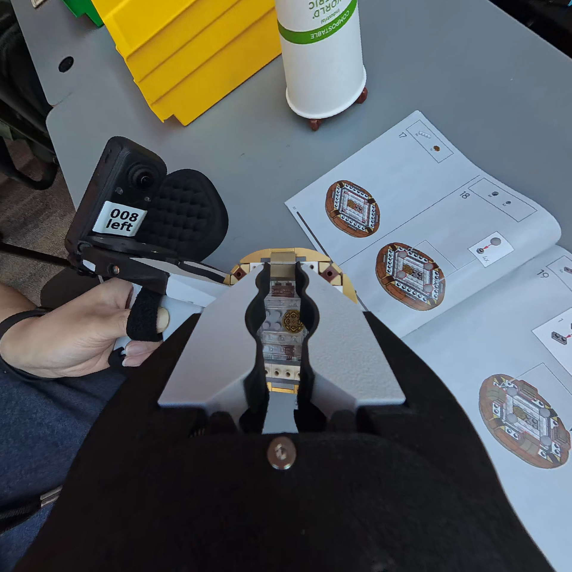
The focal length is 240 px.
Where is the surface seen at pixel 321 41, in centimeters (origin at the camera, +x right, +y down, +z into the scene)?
(3.1, -21.2, 20.8)

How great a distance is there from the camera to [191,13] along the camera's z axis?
23.9 cm

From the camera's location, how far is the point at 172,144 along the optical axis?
34.3cm

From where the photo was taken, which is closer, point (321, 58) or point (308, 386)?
point (308, 386)

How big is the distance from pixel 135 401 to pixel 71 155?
0.510 m

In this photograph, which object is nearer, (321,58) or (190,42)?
(321,58)

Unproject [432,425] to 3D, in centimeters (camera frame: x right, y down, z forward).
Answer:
(3.6, 3.4, 5.8)

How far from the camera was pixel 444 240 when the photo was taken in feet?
0.740

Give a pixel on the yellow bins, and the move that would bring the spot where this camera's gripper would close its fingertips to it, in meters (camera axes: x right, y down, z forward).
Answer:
[192,52], offset (-0.103, -0.247, 0.115)

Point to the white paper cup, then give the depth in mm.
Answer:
(323,55), 219 mm

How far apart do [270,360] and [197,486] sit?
0.121m

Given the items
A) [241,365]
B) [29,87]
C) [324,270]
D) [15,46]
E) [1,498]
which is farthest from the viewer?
[29,87]

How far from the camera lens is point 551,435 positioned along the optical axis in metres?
0.191

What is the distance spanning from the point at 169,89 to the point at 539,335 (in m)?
0.459

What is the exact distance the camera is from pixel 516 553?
41 millimetres

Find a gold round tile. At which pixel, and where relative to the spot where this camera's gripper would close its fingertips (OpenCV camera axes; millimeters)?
[292, 322], offset (6, 38, 9)

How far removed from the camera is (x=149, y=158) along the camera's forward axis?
19.8 centimetres

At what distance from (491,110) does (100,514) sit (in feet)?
1.266

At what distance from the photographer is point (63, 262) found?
77.0 centimetres

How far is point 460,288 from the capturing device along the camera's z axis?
8.39 inches

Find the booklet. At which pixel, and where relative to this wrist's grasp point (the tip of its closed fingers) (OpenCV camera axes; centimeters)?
(433, 247), offset (14.1, -2.3, 7.3)
